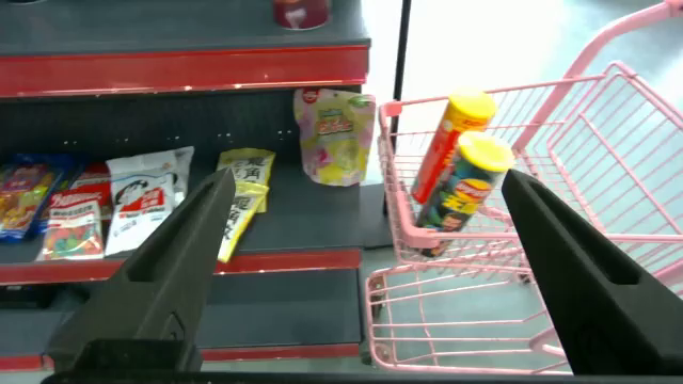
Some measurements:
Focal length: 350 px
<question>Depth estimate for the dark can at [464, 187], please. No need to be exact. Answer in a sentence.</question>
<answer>The dark can at [464, 187] sits about 45 centimetres away.</answer>
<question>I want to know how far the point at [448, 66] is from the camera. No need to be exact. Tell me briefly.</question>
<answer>224 centimetres or so.</answer>
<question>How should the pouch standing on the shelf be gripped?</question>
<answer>Gently, without crushing it.</answer>
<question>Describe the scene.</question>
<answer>A dark shelf unit with red edges holds several colorful snack bags. To its right is a pink wire shopping cart with two yellow-lidded canisters in its upper basket. Two dark gripper fingers reach in from the bottom of the view.</answer>
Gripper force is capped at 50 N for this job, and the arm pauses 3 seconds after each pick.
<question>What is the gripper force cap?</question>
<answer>The gripper force is capped at 50 N.</answer>
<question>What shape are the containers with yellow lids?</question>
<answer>They are cylindrical.</answer>
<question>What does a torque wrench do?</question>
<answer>It tightens a fastener to a chosen torque.</answer>
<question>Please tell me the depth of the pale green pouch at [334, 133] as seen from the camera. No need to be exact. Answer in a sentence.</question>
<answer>The camera is 73 centimetres from the pale green pouch at [334, 133].</answer>
